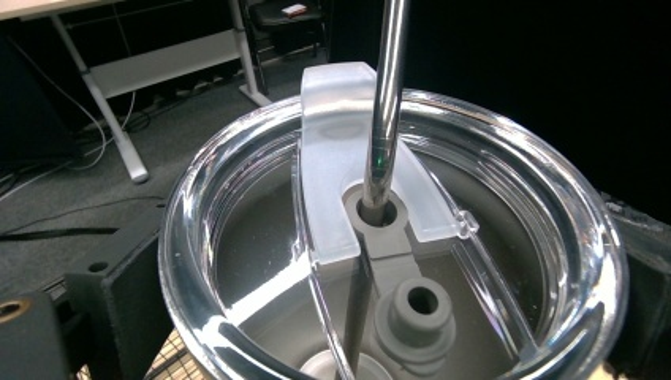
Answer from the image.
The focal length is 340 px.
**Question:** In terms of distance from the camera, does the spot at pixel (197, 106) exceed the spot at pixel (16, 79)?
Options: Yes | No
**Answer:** Yes

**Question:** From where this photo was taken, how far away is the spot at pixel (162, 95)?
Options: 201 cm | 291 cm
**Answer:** 201 cm

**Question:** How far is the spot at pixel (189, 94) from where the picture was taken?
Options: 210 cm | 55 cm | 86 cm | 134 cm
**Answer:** 210 cm

